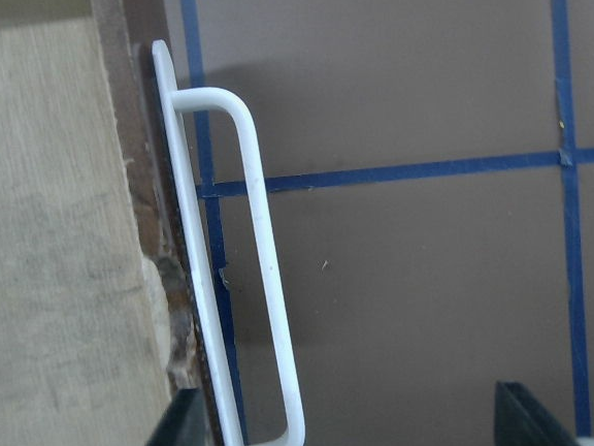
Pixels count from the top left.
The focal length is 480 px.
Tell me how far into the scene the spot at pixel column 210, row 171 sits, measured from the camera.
33.3 centimetres
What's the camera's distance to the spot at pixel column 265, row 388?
34.2 centimetres
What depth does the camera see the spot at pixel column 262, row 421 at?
34.5 centimetres
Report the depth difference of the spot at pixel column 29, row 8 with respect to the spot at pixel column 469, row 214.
-9.4 centimetres
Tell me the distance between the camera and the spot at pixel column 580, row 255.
31.0 centimetres
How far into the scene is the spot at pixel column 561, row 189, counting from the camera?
30.7 centimetres
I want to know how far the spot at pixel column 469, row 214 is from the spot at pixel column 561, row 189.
6.1 centimetres
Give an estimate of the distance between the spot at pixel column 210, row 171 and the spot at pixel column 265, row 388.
15.8 centimetres
